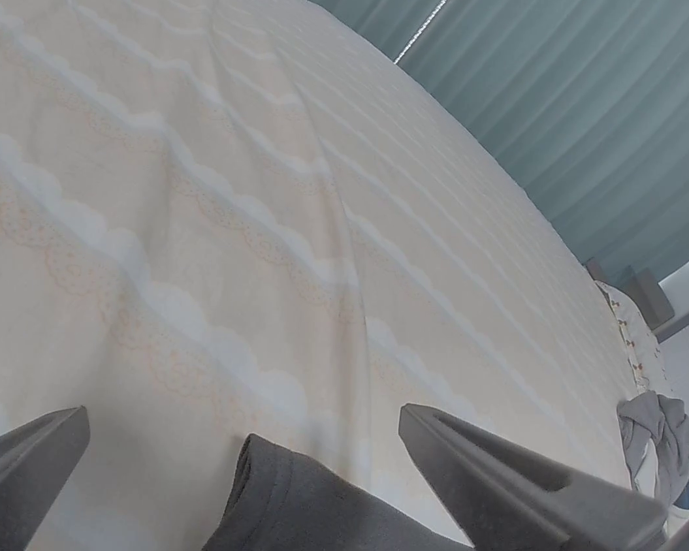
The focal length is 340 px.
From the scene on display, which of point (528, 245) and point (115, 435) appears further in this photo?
point (528, 245)

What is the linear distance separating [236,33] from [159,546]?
17.67 inches

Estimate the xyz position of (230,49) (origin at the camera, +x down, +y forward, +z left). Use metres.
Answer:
(-0.232, 0.287, 0.104)

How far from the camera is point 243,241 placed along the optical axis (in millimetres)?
160

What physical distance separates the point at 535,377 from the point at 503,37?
4.808 ft

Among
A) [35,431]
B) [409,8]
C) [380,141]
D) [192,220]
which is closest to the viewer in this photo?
[35,431]

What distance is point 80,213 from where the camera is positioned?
0.106 metres

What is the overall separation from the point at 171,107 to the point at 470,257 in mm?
320

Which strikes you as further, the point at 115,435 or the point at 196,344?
the point at 196,344

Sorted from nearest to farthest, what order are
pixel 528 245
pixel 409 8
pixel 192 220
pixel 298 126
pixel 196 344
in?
pixel 196 344
pixel 192 220
pixel 298 126
pixel 528 245
pixel 409 8

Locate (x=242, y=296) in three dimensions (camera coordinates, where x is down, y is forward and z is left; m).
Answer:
(0.009, 0.144, 0.044)

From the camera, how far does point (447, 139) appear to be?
2.293ft

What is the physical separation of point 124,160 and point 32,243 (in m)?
0.066

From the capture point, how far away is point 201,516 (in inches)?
3.52

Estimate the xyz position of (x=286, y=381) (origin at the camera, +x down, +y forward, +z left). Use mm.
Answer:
(45, 139, 23)

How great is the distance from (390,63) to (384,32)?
1.737 feet

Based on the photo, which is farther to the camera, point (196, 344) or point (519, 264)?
point (519, 264)

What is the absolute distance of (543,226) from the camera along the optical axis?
0.982 meters

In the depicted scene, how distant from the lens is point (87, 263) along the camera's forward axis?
9.9 cm

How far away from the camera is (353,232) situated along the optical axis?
0.235 meters

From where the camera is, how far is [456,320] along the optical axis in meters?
0.272

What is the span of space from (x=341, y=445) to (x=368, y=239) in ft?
0.465

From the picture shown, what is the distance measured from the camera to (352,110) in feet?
1.295
